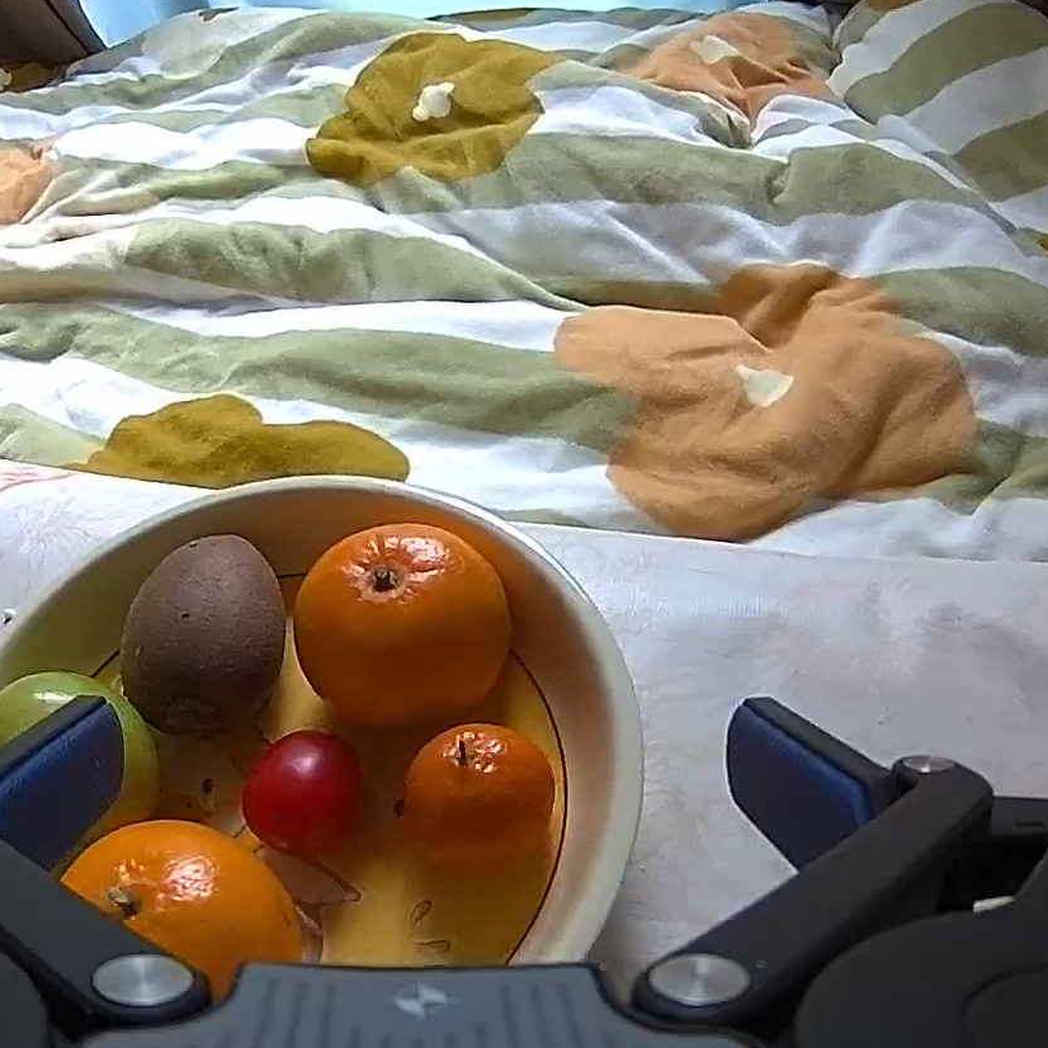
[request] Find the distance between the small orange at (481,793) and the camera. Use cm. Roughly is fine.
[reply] It's 22 cm away.
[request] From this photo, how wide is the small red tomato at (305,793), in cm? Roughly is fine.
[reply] Something like 3 cm.
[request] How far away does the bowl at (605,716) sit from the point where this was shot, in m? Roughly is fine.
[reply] Roughly 0.23 m from the viewpoint.
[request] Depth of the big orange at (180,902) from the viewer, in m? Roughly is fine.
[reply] 0.19 m, roughly.
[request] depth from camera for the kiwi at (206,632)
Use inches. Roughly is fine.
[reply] Around 10 in.
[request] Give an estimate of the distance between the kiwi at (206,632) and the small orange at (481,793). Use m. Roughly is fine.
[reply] Around 0.09 m, point to point.
